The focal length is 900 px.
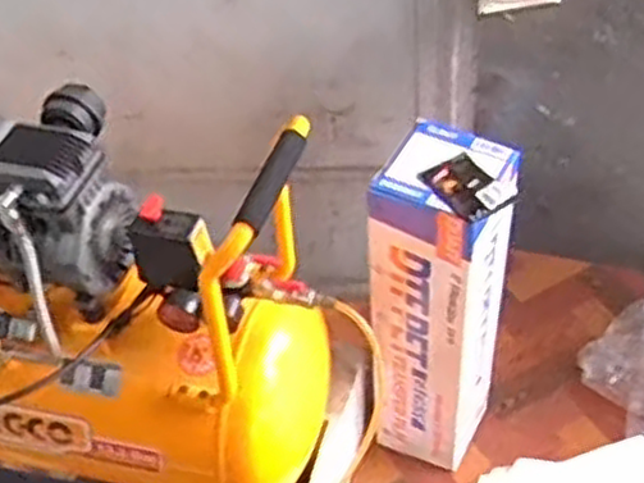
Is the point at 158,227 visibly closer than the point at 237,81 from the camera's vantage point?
Yes

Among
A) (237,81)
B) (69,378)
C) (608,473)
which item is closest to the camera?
(608,473)

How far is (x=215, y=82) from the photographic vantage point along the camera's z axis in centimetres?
144.7

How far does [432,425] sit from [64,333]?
0.679 m

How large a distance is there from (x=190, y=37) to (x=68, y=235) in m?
0.470

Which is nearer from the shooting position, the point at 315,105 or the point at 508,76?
the point at 315,105

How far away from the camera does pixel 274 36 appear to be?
4.504 ft

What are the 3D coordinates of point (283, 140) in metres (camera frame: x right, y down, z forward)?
(-0.039, -0.108, 0.994)

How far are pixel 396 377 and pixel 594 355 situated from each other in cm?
50.5

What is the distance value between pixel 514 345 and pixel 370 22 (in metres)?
0.787

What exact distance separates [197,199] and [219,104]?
196mm

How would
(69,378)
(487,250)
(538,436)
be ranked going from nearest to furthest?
(69,378) → (487,250) → (538,436)

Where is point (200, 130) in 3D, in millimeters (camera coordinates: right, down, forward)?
(-192, -179, 1509)

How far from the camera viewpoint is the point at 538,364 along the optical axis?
179.6 centimetres

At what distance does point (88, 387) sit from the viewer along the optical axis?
3.831 feet

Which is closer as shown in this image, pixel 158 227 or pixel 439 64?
pixel 158 227

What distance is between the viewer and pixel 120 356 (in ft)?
3.822

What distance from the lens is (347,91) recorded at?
143.2cm

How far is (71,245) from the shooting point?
3.425 ft

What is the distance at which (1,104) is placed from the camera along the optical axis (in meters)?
1.490

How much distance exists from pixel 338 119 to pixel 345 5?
0.217 metres

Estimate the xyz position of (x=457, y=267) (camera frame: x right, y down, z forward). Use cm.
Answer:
(18.4, 3.4, 121.3)

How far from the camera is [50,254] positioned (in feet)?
3.459
